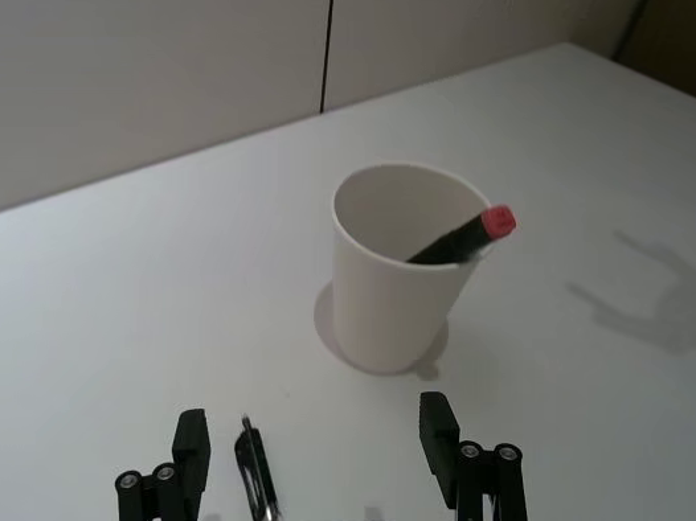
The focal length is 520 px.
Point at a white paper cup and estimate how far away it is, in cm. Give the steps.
Pixel: (391, 208)
Endpoints: (410, 164), (410, 365)
Size in pixels = 365 - 164 = 201 px
Physical size ~ 12.2 cm
Depth = focal length * physical size / size in pixels = 520 * 12.2 / 201 = 31.6 cm
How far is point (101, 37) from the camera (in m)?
0.39
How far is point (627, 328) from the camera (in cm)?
37.4
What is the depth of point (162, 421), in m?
0.30
